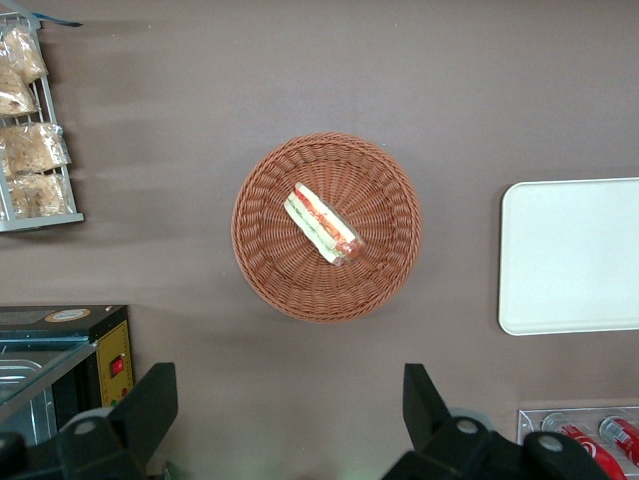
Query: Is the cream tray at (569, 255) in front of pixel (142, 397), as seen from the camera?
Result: No.
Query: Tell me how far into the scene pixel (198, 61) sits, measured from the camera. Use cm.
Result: 57.8 cm.
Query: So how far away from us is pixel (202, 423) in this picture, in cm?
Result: 66.9 cm.
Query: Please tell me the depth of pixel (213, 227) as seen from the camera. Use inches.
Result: 24.4 in.
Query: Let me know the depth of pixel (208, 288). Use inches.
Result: 25.0 in.
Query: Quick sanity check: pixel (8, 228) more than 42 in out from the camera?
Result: No.
